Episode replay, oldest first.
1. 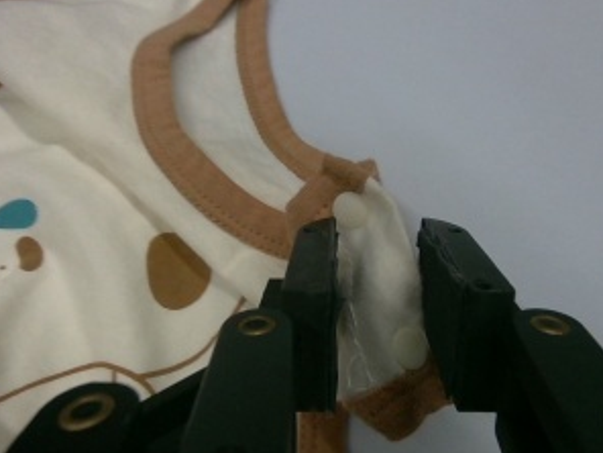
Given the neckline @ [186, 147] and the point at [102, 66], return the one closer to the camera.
neckline @ [186, 147]

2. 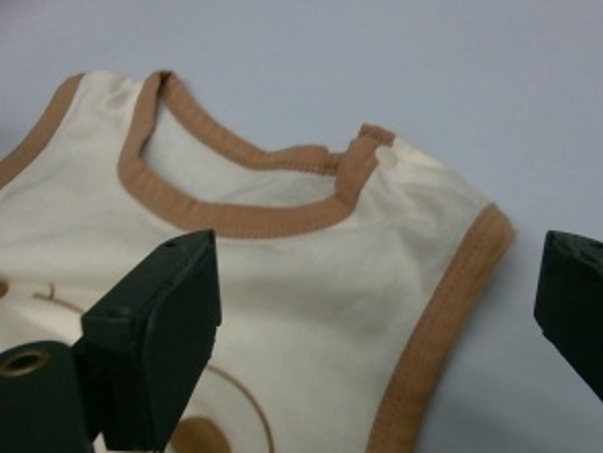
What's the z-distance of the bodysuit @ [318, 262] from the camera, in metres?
0.152

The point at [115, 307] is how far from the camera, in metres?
0.069

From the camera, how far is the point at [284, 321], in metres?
0.147

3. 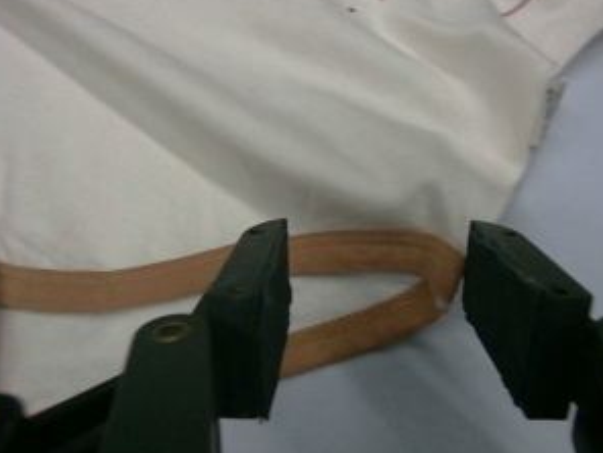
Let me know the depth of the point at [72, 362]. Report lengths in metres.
0.135

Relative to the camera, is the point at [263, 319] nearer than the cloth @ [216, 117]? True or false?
True.

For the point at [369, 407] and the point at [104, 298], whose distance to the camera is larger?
point at [104, 298]

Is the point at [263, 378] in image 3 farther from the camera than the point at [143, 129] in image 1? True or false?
False.

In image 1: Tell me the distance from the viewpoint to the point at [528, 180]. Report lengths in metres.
0.147

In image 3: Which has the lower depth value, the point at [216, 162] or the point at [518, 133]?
point at [518, 133]

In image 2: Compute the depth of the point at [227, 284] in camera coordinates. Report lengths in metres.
0.155

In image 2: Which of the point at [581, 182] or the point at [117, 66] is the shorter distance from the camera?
point at [581, 182]

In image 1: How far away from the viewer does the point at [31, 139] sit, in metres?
0.140

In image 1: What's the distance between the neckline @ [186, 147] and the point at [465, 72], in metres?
0.110

